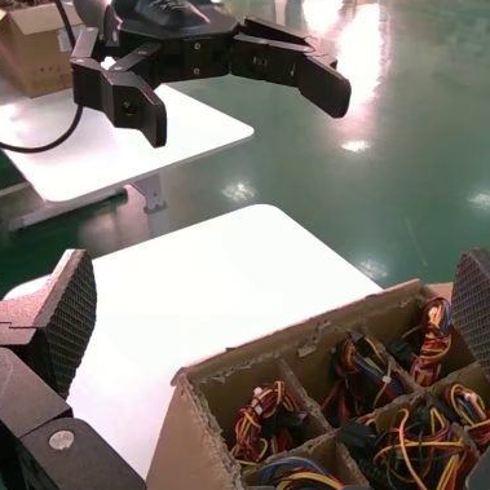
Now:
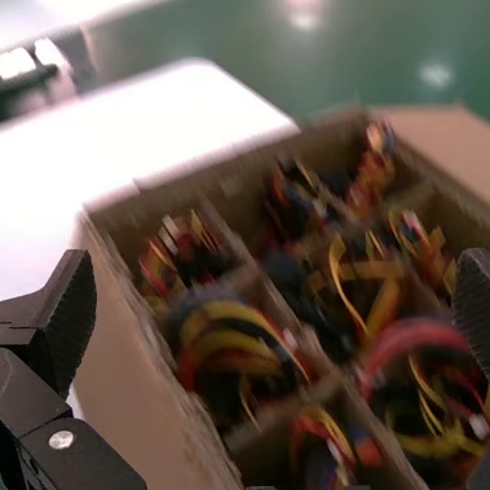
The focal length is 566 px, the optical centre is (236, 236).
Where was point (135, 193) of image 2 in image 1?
[224, 355]
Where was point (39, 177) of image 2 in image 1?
[119, 311]
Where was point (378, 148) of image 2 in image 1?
[437, 324]
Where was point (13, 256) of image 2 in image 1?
[94, 387]
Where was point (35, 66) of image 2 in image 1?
[107, 190]
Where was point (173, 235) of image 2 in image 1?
[261, 401]
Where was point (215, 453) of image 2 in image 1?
out of view
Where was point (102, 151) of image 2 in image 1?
[176, 288]
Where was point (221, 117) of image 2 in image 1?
[285, 258]
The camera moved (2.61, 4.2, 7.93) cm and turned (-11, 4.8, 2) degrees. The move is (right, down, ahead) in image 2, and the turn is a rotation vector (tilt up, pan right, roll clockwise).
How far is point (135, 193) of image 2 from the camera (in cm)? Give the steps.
Same point in image 1: (224, 355)
Lens distortion: small
With the camera's turn undone = (224, 355) rotated by (11, -4.8, -2) degrees = (179, 246)
Parallax in y = 246 − 193 = 53 px
Pixels from centre = 246 − 236 = 10 px
Depth = (focal length × move down − pixels from centre × move ahead) ÷ parallax = (566 × 4.2 − 10 × 7.93) ÷ 53 = (2377.2 − 79.3) ÷ 53 = 2297.9 ÷ 53 = 43.4 cm
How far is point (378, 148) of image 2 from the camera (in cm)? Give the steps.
Same point in image 1: (437, 324)
Lens distortion: small
With the camera's turn undone = (437, 324) rotated by (11, -4.8, -2) degrees = (384, 208)
Parallax in y = 208 − 148 = 60 px
Pixels from centre = 208 − 236 = -28 px
Depth = (focal length × move down − pixels from centre × move ahead) ÷ parallax = (566 × 4.2 − (-28) × 7.93) ÷ 60 = (2377.2 − (-222.04)) ÷ 60 = 2599.24 ÷ 60 = 43.3 cm
